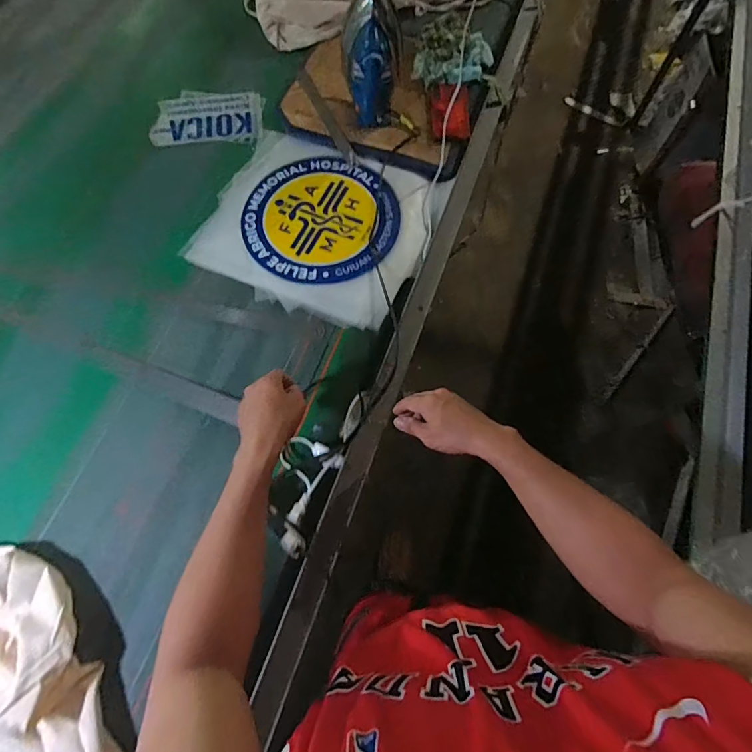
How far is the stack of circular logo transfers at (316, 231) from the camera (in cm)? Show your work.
Opposite edges: (218, 199), (420, 259)
Actual size ~ 39.9 cm
Size in the image = sqrt((420 - 218)**2 + (259 - 199)**2) = 211 px
Focal length ~ 440 px
Distance = focal length * actual size / size in the image = 440 * 39.9 / 211 = 83.2 cm
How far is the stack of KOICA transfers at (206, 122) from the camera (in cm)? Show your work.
Opposite edges: (149, 131), (262, 125)
Actual size ~ 24.6 cm
Size in the image = sqrt((262 - 149)**2 + (131 - 125)**2) = 113 px
Distance = focal length * actual size / size in the image = 440 * 24.6 / 113 = 95.8 cm
